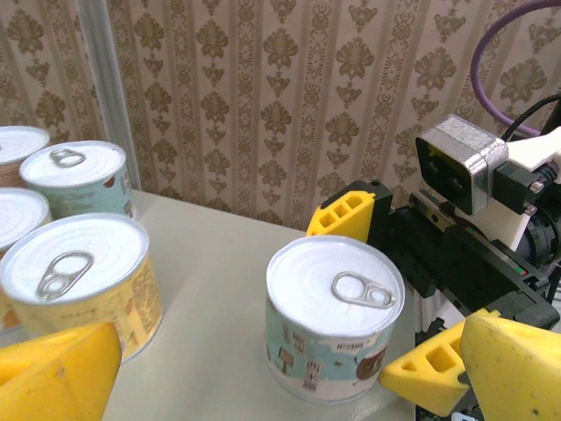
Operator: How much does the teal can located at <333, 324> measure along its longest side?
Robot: 9.5 centimetres
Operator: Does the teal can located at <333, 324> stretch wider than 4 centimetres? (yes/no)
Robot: yes
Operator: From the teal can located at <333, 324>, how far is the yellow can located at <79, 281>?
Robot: 13.2 centimetres
